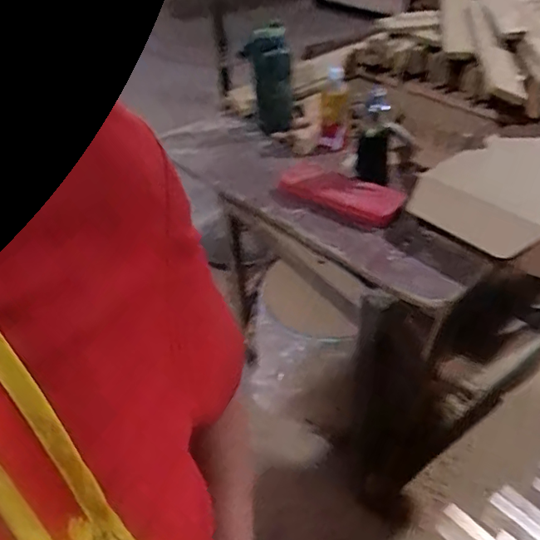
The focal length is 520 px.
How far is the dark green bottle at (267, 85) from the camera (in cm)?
133.5
